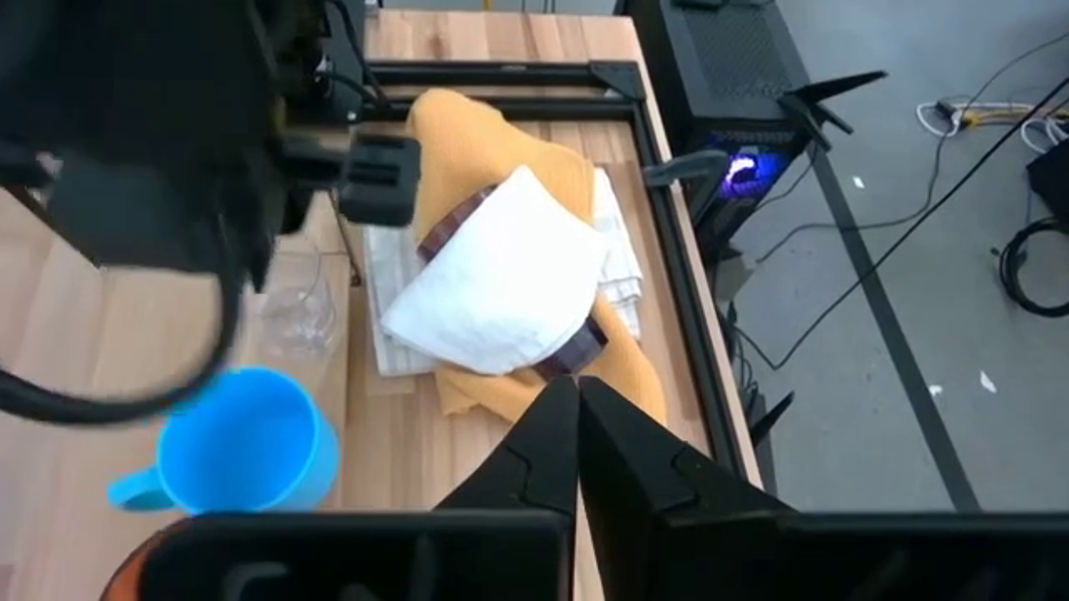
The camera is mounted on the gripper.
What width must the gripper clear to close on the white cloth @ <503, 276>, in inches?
Somewhere near 4.7 inches.
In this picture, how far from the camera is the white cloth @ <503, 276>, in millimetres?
Its depth is about 410 millimetres.
